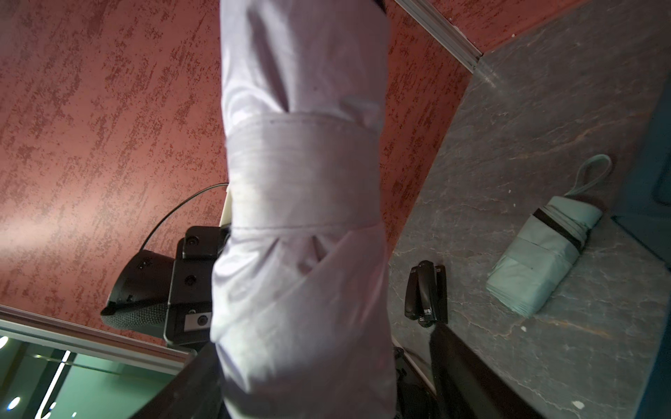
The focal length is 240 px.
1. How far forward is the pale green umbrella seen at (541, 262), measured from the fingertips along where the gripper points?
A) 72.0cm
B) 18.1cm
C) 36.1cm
B)
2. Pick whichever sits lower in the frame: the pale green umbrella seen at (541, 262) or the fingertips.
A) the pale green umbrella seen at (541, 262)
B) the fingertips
B)
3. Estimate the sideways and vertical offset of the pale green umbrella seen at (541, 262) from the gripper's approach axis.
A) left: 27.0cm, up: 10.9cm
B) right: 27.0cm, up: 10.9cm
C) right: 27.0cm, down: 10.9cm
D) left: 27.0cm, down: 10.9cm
C)
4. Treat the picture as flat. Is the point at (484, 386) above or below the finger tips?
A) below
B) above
A)
